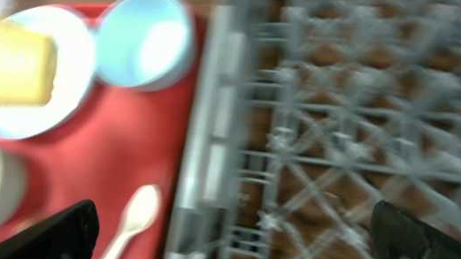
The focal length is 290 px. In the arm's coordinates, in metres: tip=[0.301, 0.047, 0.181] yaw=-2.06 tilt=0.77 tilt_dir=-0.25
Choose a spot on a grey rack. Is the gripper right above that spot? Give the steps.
Grey rack: pixel (456, 114)
Where the gripper would land: (278, 207)
Offset right in the image ≈ 0.158 m
Offset up in the image ≈ 0.077 m
Image right, in the arm's axes = (cos(yaw), sin(yaw)) = (cos(-2.06), sin(-2.06)) = (-0.470, -0.883)
Image up, in the arm's axes = (-sin(yaw), cos(yaw)) = (0.883, -0.470)
Move = offset right × image right + offset up × image up = 0.158 × (-0.470, -0.883) + 0.077 × (0.883, -0.470) = (-0.006, -0.176) m
Goal = tip + move = (0.301, 0.047) + (-0.006, -0.176) = (0.295, -0.129) m
Distance to move = √((-0.006)² + (-0.176)²) = 0.176 m
Lined up (within 0.02 m)? 0.176 ≥ 0.02, so no
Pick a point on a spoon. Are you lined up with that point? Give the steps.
Spoon: pixel (142, 208)
Where the gripper would land: (278, 207)
Offset right in the image ≈ -0.141 m
Offset up in the image ≈ -0.003 m
Image right, in the arm's axes = (cos(yaw), sin(yaw)) = (cos(-2.06), sin(-2.06)) = (-0.470, -0.883)
Image up, in the arm's axes = (-sin(yaw), cos(yaw)) = (0.883, -0.470)
Move = offset right × image right + offset up × image up = -0.141 × (-0.470, -0.883) + (-0.003) × (0.883, -0.470) = (0.064, 0.126) m
Goal = tip + move = (0.301, 0.047) + (0.064, 0.126) = (0.365, 0.173) m
Distance to move = √(0.064² + 0.126²) = 0.141 m
Lined up (within 0.02 m)? 0.141 ≥ 0.02, so no
